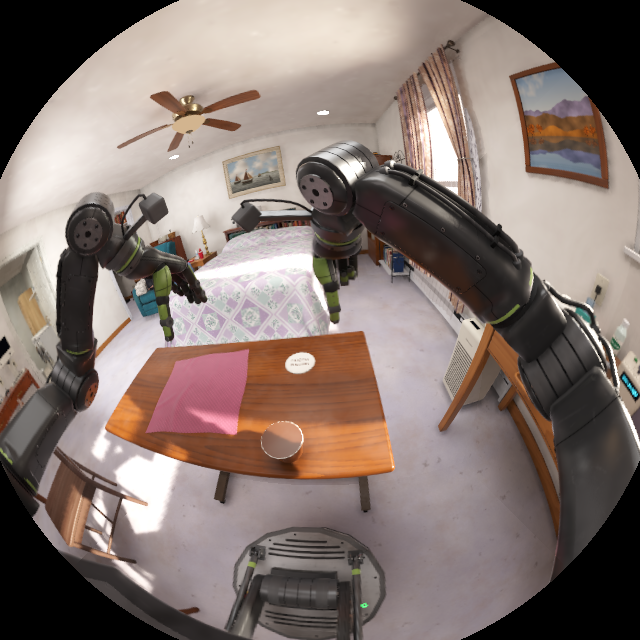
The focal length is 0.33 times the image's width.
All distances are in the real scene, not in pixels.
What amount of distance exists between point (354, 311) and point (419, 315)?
640mm

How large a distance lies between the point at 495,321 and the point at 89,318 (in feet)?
1.549

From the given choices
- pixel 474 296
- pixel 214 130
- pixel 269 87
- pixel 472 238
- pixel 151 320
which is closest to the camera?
pixel 472 238

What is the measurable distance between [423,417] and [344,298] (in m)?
1.543

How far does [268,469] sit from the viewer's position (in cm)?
28.3

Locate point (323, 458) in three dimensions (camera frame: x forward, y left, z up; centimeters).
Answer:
(29.5, -0.6, -22.8)

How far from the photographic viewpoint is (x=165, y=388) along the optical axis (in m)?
0.451

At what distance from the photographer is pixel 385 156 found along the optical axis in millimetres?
2138

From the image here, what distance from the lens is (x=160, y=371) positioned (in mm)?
512

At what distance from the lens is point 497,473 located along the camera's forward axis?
592mm

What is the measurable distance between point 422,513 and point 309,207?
384.5cm

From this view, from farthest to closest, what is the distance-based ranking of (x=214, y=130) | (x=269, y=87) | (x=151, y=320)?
(x=151, y=320) > (x=214, y=130) > (x=269, y=87)

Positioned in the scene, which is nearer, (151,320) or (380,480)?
(380,480)

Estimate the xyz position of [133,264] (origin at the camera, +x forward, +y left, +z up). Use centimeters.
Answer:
(18.8, 23.9, 7.1)

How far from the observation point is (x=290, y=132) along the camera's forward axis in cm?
243.2

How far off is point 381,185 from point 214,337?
1748 mm

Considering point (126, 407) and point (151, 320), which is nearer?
point (126, 407)

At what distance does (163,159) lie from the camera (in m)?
1.920

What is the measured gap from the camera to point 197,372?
19.65 inches

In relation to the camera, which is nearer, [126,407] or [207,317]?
[126,407]

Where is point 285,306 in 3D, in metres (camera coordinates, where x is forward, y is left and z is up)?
(1.474, 0.244, 0.095)

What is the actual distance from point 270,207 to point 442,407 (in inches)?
141.79

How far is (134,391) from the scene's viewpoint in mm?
440
